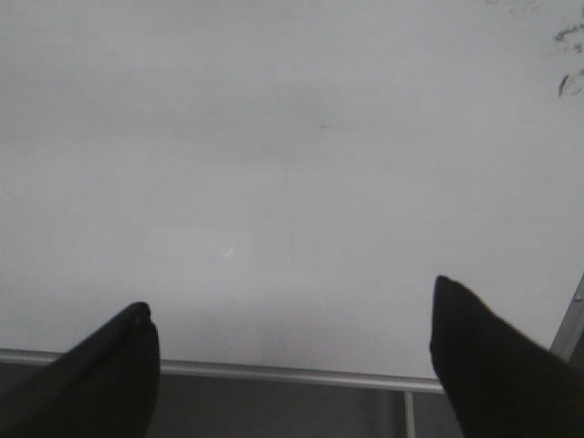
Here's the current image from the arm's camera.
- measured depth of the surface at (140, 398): 4.0 in
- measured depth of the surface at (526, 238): 13.9 in
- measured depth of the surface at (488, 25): 11.1 in
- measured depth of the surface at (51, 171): 13.6 in
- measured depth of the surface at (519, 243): 14.0 in
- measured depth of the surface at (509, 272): 14.6 in
